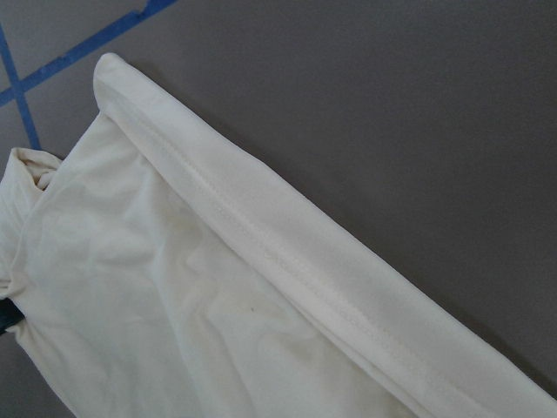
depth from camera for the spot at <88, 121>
0.289 m
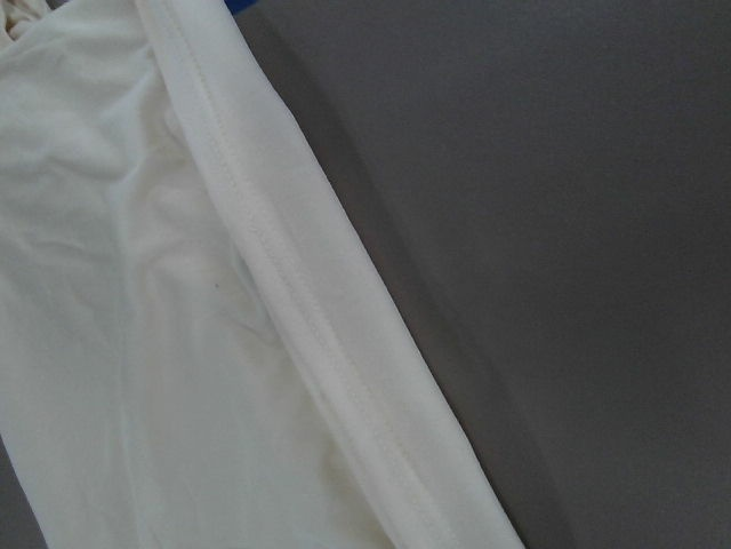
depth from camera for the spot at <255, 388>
0.259 m
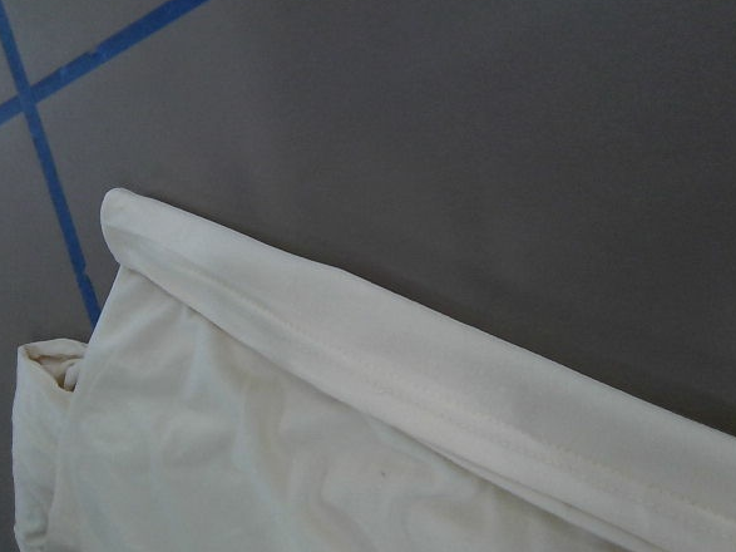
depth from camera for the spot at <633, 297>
0.221 m
